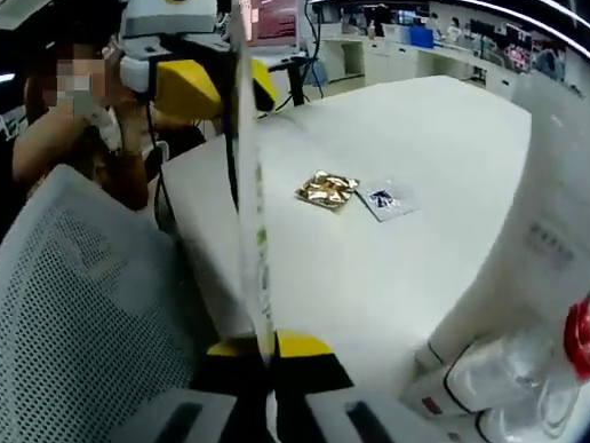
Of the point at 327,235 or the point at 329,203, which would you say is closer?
the point at 327,235

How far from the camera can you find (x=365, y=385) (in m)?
0.139

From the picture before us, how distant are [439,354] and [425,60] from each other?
9.421 ft

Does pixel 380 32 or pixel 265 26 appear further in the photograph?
pixel 380 32

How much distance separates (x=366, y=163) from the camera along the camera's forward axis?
329 millimetres

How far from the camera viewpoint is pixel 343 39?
2447 millimetres

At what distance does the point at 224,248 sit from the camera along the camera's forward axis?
252mm

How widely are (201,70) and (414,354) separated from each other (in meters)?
0.229

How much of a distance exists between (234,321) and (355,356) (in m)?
0.105

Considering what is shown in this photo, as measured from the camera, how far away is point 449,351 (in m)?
0.100

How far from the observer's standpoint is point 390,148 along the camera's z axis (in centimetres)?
35.2

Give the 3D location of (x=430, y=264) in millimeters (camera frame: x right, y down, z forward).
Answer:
(130, 41, 201)

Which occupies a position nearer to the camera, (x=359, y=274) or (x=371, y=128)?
(x=359, y=274)

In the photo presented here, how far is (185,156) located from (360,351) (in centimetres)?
45.4

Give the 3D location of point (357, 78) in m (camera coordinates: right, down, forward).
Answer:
(1.035, -2.254, 3.245)

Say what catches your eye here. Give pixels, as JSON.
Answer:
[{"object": "thin flat plastic packet", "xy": [249, 196]}]

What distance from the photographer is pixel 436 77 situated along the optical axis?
0.736 metres

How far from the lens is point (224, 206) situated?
0.303 metres
